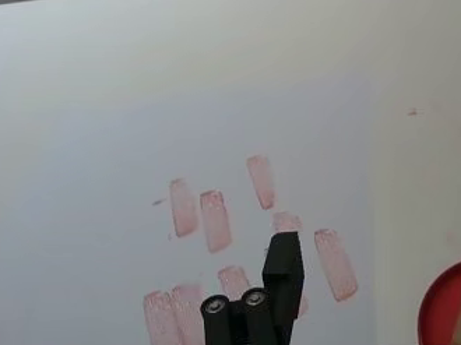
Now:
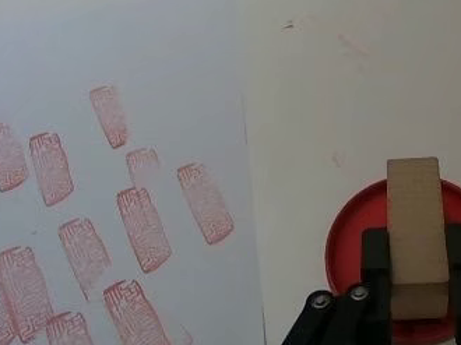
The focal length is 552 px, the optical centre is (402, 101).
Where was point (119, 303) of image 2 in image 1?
hidden
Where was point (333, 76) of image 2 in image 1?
[449, 161]
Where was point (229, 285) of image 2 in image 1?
[351, 339]
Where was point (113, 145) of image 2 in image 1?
[264, 207]
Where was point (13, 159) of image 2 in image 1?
[187, 211]
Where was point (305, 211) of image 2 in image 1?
[418, 281]
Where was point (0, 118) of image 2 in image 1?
[180, 175]
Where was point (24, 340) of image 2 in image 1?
out of view
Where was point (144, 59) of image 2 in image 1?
[292, 134]
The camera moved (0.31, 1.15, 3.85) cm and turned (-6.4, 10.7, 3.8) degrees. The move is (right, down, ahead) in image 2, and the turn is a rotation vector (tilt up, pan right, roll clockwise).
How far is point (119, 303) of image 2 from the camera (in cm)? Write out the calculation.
Match in image 1: hidden, so can't triangulate
Depth ~ 20.5 cm
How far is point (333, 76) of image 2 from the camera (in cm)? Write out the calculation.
Match in image 1: (449, 161)
Lens distortion: small
With the camera's turn undone = (449, 161) rotated by (6.4, -10.7, -3.8) degrees = (347, 99)
Disparity in y = 99 - 76 = 23 px
Pixels from centre = 99 - 101 = -2 px
Depth = (focal length * move down - pixels from centre * move ahead) / disparity = (552 * 1.15 - (-2) * 3.85) / 23 = (634.8 - (-7.7)) / 23 = 642.5 / 23 = 27.9 cm
